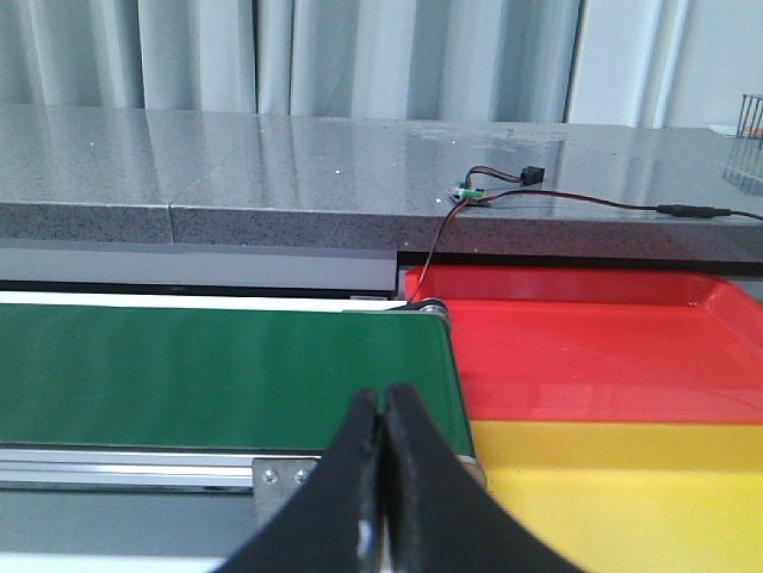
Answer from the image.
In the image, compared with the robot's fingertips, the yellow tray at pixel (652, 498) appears lower.
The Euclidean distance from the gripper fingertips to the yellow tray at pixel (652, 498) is 0.31 m.
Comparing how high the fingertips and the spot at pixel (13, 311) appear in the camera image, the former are lower.
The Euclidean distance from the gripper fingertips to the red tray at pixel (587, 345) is 0.45 m.
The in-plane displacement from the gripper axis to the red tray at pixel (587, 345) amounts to 0.18 m right and 0.17 m down.
